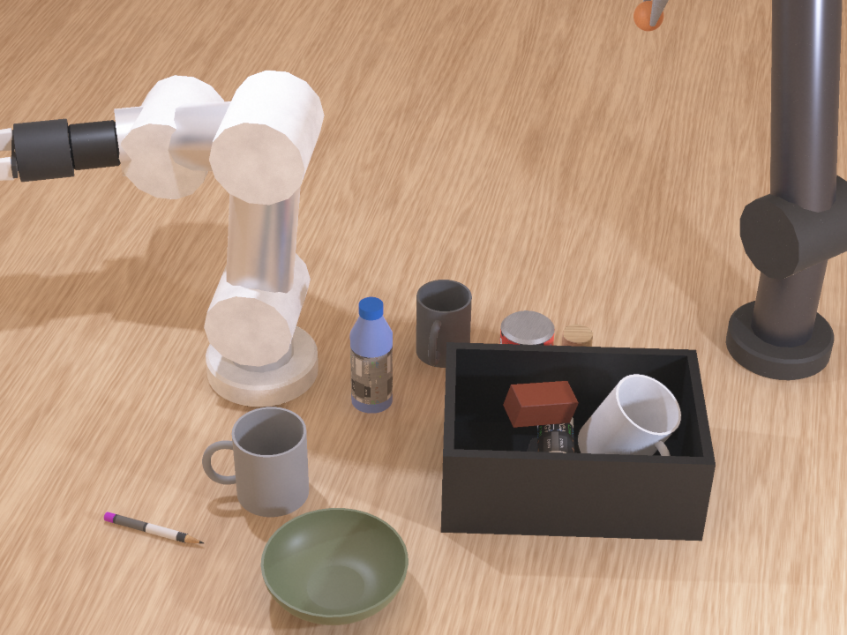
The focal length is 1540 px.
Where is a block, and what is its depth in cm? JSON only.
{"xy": [540, 403], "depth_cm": 178.5}
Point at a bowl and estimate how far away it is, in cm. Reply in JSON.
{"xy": [334, 565], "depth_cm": 172.0}
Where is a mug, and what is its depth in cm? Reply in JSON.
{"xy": [642, 409], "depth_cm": 183.3}
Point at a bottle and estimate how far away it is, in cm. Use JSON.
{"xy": [371, 358], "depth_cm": 187.3}
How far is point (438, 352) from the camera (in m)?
1.984
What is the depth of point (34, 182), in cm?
233.4
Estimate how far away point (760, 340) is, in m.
1.997
